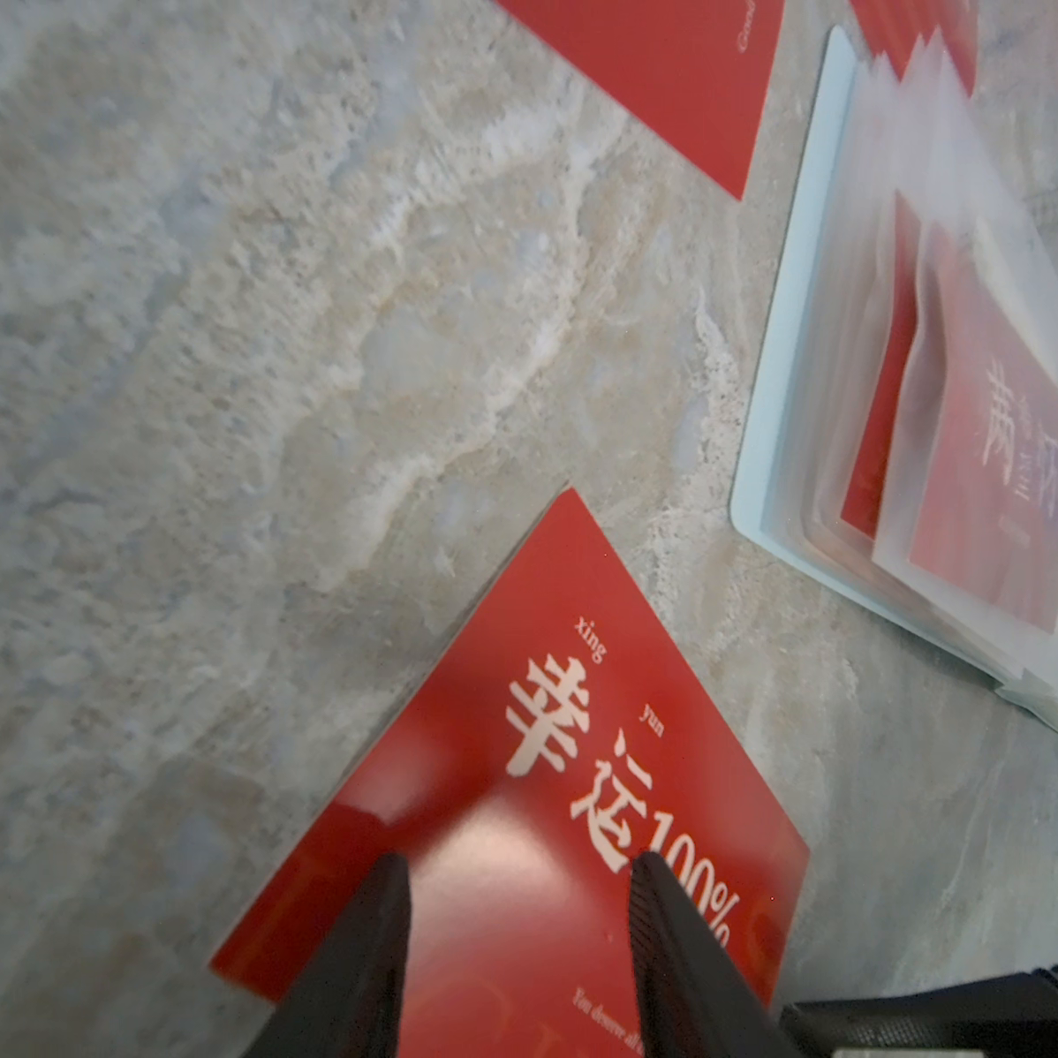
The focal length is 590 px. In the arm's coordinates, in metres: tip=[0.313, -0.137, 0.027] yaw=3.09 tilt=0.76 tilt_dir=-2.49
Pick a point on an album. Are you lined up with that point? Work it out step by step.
Album: pixel (768, 437)
Spot straight below the gripper: (477, 839)
Offset right in the picture: about 0.091 m
Offset up in the picture: about 0.075 m
Picture right, in the arm's axes = (cos(yaw), sin(yaw)) = (cos(3.09), sin(3.09)) = (-0.999, 0.052)
Picture up, in the arm's axes = (-sin(yaw), cos(yaw)) = (-0.052, -0.999)
Move = offset right * picture right + offset up * picture up = 0.091 * (-0.999, 0.052) + 0.075 * (-0.052, -0.999) = (-0.095, -0.070) m
Target = tip + move = (0.313, -0.137) + (-0.095, -0.070) = (0.218, -0.207) m
Distance to move = sqrt((-0.095)^2 + (-0.070)^2) = 0.118 m
Lined up (within 0.02 m)? 0.118 >= 0.02, so no
